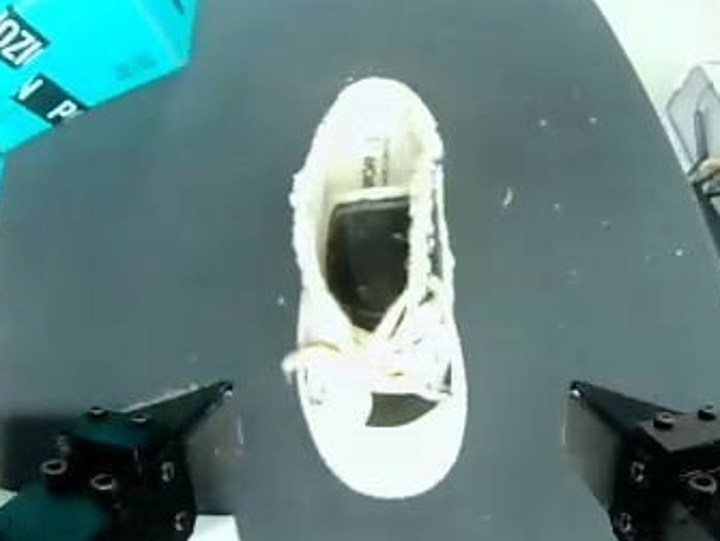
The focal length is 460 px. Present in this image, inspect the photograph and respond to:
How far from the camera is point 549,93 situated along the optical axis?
12.65 inches

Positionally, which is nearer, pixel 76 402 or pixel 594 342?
pixel 594 342

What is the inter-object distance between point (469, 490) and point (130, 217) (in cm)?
33.7

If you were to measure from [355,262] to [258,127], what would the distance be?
184mm

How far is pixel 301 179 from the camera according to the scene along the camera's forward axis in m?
0.223

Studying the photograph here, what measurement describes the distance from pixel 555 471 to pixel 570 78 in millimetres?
301

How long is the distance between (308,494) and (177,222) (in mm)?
228

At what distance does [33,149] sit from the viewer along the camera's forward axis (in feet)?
1.339

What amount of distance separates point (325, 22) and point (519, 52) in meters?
0.179

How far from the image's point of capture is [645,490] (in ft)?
0.200

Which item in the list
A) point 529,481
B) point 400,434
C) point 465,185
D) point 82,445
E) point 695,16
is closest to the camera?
point 82,445

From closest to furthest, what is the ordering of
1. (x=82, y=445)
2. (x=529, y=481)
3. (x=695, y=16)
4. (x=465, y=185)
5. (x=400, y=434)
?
(x=82, y=445), (x=400, y=434), (x=529, y=481), (x=465, y=185), (x=695, y=16)

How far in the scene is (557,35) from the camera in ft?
1.100

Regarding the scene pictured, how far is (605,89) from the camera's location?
31.4 cm

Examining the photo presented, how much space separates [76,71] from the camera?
1.142 ft

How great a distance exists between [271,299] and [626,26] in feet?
4.900

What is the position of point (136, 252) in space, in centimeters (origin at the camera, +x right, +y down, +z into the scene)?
(-18.6, -1.2, 34.7)

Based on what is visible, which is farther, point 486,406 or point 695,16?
point 695,16

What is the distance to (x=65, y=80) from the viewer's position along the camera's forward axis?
1.155ft

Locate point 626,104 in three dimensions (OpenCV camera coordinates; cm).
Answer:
(21.7, -13.4, 30.8)

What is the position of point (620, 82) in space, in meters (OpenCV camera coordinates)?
(0.217, -0.156, 0.314)

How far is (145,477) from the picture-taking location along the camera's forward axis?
6.9cm

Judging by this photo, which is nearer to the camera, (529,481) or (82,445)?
(82,445)
